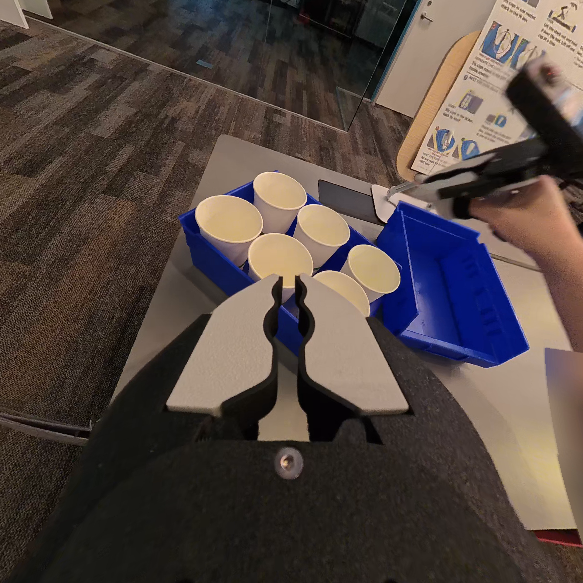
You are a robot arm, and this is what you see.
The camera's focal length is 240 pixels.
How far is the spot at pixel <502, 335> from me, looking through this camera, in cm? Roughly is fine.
44 centimeters.
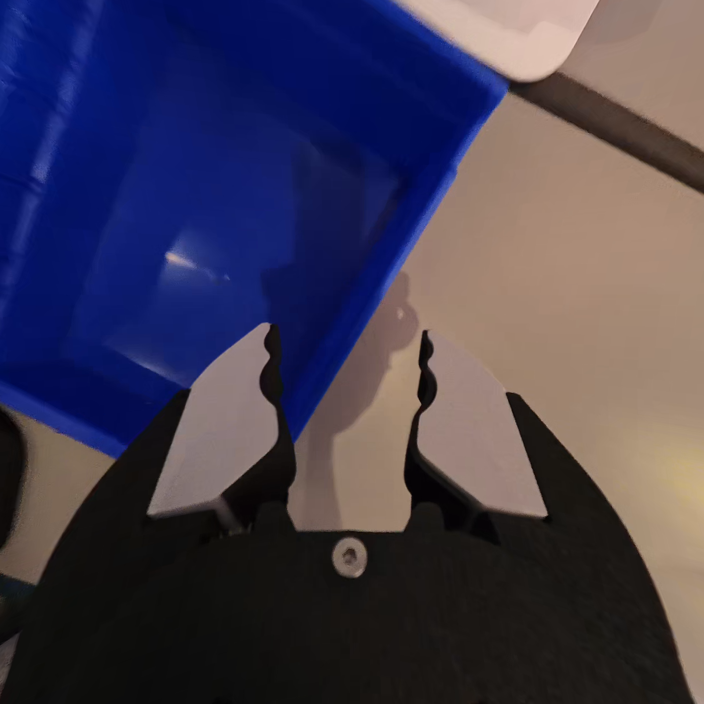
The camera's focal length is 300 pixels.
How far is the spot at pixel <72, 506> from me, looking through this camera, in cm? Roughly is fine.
28 centimeters.
